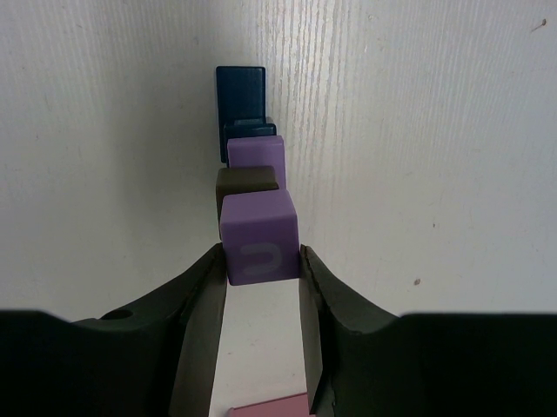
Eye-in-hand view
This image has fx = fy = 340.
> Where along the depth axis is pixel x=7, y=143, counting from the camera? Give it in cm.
22
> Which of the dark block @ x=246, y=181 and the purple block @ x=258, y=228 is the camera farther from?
dark block
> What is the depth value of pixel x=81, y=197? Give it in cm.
24
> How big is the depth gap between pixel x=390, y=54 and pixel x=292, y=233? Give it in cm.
9
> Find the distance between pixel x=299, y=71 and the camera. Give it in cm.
22
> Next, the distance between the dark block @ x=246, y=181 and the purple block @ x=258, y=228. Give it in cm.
4
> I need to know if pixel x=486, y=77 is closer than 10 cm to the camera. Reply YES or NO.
NO
